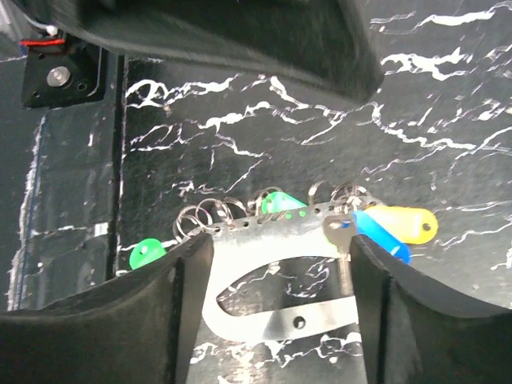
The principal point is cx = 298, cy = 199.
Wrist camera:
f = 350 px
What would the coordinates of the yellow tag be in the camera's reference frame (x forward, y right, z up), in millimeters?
(228, 71, -16)
